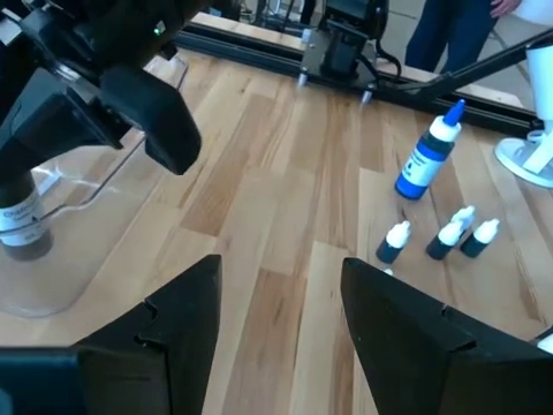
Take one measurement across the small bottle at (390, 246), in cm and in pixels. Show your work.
True size ≈ 4.7 cm
Edges: (381, 261), (407, 221)
Apparent size = sqrt((407 - 381)^2 + (261 - 221)^2) = 48 px
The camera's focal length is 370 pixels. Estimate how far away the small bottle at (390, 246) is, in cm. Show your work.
Distance from the camera = focal length * true size / apparent size = 370 * 4.7 / 48 = 36.2 cm
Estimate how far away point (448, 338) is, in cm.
6.3
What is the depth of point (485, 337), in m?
0.063
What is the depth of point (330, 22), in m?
0.559
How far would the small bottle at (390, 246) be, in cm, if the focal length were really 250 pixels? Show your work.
Distance from the camera = focal length * true size / apparent size = 250 * 4.7 / 48 = 24.5 cm
